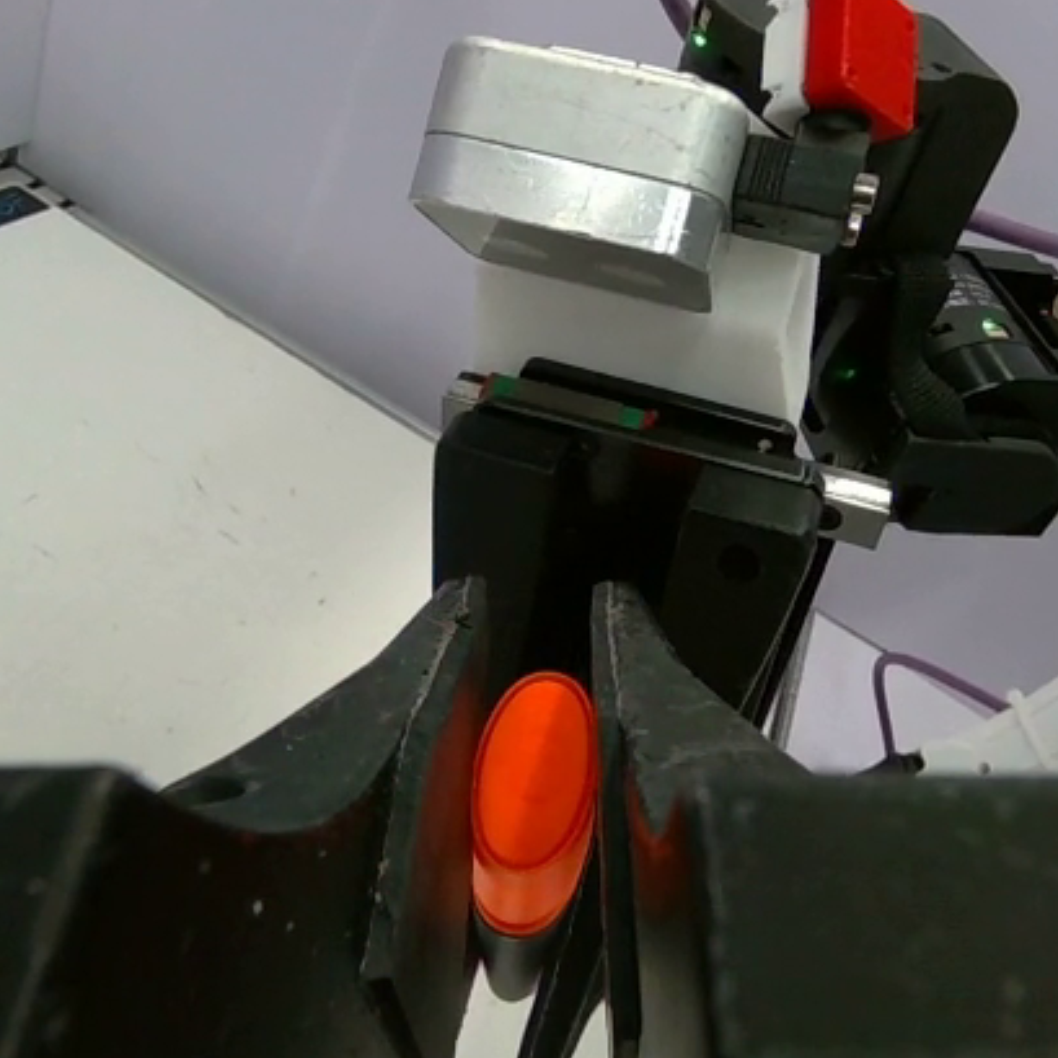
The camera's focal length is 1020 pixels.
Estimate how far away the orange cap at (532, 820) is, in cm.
12.8
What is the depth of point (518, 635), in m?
0.173
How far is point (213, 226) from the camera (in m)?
0.807
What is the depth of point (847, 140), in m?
0.138
